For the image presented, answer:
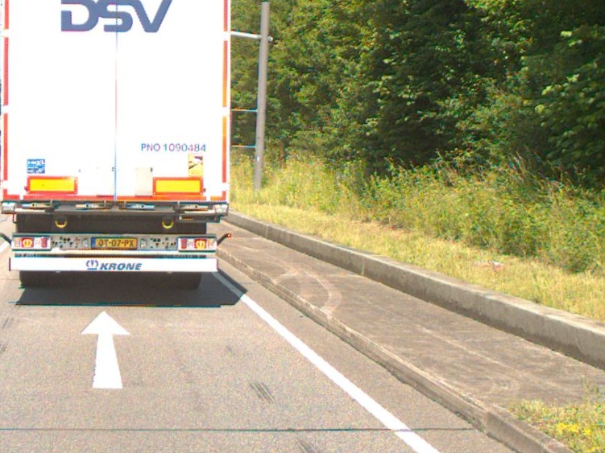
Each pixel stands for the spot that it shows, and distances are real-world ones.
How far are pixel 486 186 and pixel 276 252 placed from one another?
480cm

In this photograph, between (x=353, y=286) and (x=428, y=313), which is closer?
(x=428, y=313)

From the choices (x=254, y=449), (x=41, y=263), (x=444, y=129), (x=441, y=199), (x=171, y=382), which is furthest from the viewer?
(x=444, y=129)

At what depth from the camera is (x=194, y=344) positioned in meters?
12.1

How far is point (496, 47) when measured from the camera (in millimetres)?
23620

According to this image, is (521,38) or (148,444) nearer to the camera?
(148,444)

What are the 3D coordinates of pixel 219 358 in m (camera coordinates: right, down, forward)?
(-0.69, 1.06, 10.97)

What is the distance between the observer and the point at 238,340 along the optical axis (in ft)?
40.5

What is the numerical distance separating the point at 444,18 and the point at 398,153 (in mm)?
2812

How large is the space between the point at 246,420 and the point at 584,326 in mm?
3544

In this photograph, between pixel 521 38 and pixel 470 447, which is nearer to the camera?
pixel 470 447

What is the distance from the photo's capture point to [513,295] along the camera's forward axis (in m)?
13.7

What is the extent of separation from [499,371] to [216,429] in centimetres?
268

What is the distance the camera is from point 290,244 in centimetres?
2566

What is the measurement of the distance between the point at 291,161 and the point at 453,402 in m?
36.3

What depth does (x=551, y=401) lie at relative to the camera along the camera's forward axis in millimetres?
8410

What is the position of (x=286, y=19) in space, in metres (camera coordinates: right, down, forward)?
(-0.59, -7.23, 47.86)

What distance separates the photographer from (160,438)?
25.4 feet

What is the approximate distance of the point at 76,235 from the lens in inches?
662

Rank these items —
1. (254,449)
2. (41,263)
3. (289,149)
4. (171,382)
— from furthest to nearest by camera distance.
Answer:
(289,149), (41,263), (171,382), (254,449)

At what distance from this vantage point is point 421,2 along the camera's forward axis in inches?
1075

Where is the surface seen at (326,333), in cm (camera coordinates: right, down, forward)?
(23, 101, 1304)

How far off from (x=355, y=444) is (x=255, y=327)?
5.80 meters
